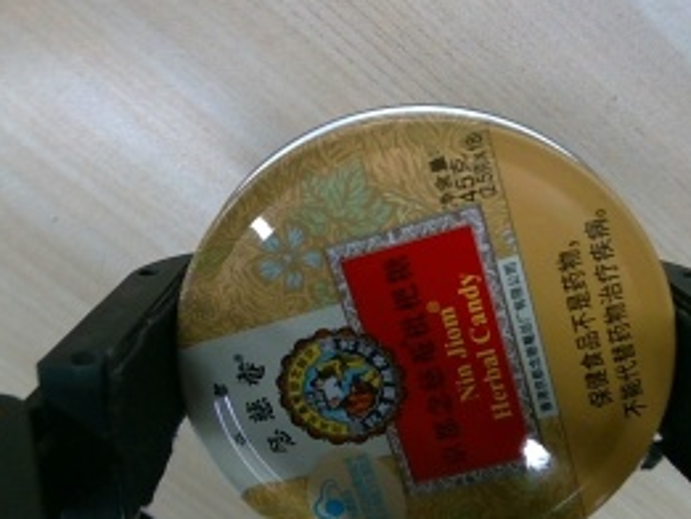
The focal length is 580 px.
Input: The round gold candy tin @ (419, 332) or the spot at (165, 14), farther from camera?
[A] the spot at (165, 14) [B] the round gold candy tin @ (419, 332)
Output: A
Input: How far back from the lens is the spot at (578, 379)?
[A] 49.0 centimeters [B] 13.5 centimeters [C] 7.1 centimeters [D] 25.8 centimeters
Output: C
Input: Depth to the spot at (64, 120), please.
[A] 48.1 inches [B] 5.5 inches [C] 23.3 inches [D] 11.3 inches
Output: B
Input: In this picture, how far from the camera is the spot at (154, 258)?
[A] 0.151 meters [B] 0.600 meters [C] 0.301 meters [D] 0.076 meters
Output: A
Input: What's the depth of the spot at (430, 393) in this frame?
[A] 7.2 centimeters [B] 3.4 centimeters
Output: A
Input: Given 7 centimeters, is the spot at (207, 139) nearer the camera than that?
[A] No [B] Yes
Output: A
